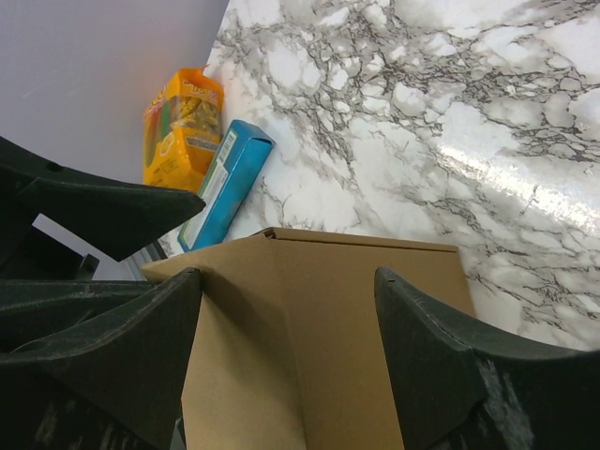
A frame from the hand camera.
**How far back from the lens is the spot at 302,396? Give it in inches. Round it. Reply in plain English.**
Approximately 5 inches.

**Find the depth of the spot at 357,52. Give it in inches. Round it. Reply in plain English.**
Maybe 15 inches.

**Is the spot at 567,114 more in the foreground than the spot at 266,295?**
No.

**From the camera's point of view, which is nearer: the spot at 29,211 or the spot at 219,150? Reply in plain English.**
The spot at 29,211 is the nearer one.

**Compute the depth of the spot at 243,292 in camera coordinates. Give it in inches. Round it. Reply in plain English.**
It's roughly 6 inches from the lens.

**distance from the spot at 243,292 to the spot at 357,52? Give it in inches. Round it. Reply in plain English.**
Approximately 12 inches.

